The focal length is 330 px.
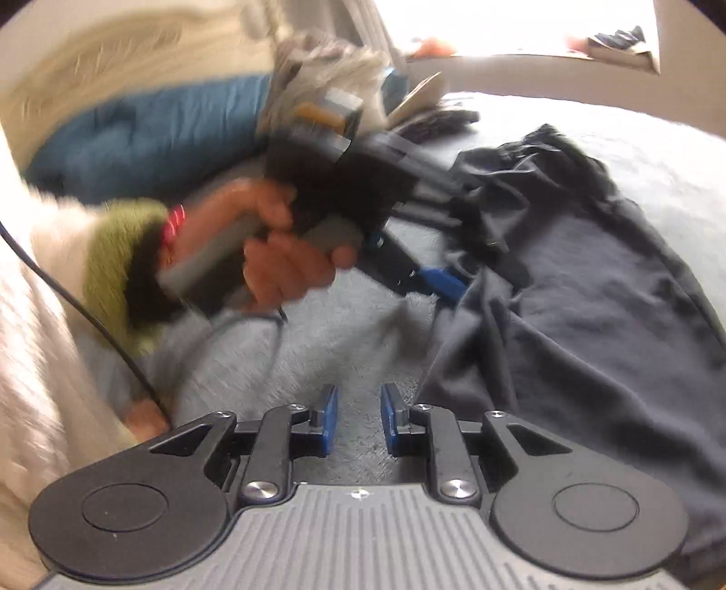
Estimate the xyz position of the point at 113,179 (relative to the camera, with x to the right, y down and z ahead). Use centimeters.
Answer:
(-62.9, -34.3, 65.3)

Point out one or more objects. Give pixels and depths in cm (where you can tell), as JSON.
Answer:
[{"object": "cable", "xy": [88, 315]}, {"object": "blue cushion", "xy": [149, 131], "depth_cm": 70.1}]

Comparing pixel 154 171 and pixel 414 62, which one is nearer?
pixel 154 171

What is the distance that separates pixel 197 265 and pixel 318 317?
0.150m

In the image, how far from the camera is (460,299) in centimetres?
25.1

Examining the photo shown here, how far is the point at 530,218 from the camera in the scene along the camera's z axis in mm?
307

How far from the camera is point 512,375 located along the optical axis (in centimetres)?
20.6

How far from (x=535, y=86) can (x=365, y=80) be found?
3.892 feet

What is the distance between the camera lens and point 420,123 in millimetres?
588

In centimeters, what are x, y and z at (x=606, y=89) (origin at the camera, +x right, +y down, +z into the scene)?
(112.5, -102.4, 98.8)

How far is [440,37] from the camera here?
4.617 ft

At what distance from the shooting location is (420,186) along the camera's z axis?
17.4 centimetres

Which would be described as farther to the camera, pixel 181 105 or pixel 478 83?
pixel 478 83

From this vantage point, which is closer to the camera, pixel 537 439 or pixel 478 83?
pixel 537 439

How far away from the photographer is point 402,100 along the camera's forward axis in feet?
2.076

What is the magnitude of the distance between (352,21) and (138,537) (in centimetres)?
193.8

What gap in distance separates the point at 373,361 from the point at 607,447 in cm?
17.7

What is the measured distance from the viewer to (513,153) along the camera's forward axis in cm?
34.9
